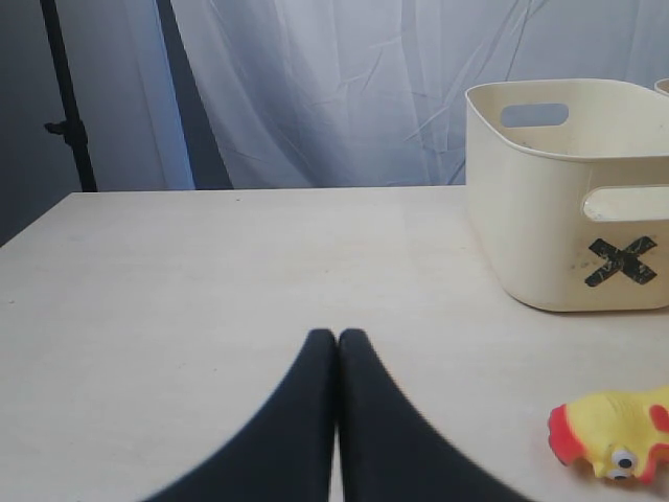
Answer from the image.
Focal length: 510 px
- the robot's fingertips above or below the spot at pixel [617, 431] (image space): above
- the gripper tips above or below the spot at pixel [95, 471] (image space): above
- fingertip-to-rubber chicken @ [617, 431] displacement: right: 0.157 meters; down: 0.136 meters; forward: 0.131 meters
